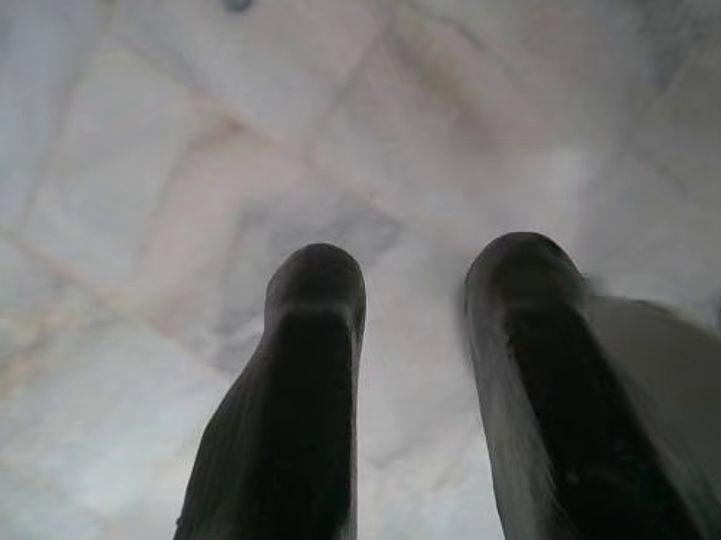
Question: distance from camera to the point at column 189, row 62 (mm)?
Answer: 584

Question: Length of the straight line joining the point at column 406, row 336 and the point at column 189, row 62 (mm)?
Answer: 346

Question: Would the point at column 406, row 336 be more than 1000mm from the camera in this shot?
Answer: No

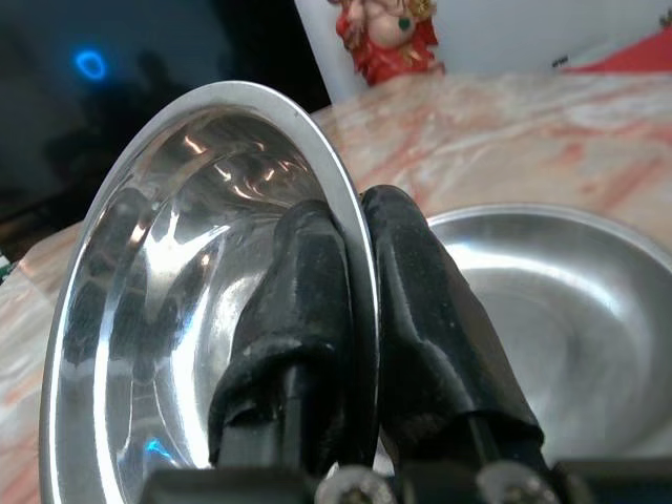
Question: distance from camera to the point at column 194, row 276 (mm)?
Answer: 158

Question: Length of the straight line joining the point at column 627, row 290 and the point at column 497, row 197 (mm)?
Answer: 182

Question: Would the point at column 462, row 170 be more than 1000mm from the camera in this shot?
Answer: No

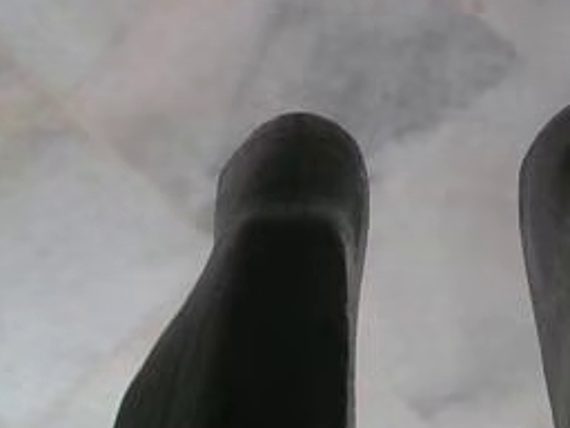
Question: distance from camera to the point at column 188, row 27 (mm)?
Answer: 613

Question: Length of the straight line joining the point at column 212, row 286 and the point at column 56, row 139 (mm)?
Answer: 595

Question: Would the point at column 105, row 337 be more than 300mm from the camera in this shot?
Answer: Yes

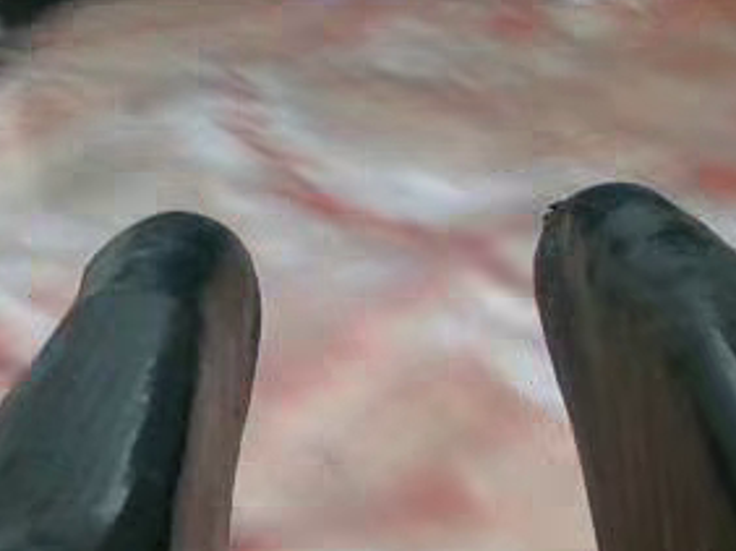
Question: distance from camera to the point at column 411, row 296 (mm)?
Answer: 374

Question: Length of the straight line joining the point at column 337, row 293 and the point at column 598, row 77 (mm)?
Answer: 256

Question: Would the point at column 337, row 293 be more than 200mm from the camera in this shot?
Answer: Yes

